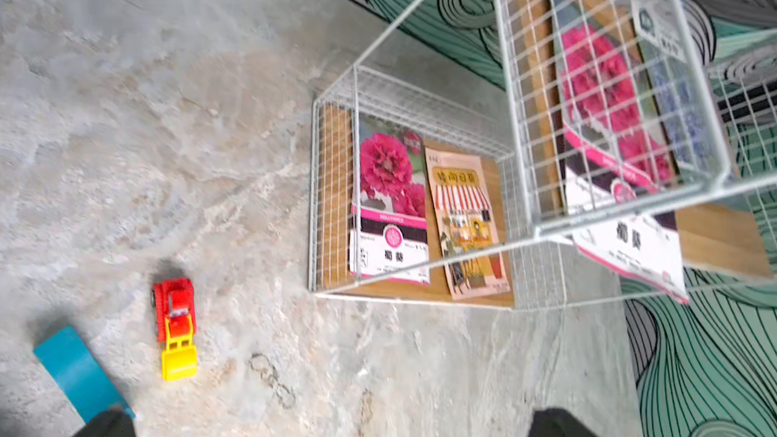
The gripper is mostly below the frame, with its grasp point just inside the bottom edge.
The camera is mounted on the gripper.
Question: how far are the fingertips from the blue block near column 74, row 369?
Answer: Approximately 26.8 centimeters.

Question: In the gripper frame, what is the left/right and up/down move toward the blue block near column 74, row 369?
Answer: Left: 17.8 centimeters / down: 14.1 centimeters.

